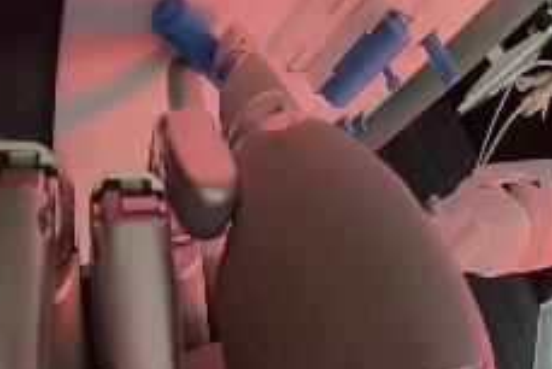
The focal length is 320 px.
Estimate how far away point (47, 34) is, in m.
0.097
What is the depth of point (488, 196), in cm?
32.4
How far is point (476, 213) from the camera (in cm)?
31.5
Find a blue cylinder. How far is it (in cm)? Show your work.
Position in the image: (374, 51)
Edges: (326, 100), (403, 23)
Span in the image = sqrt((403 - 326)**2 + (100 - 23)**2) = 109 px
Actual span ~ 6.0 cm
Depth = focal length * actual span / span in the image = 320 * 6.0 / 109 = 17.6 cm
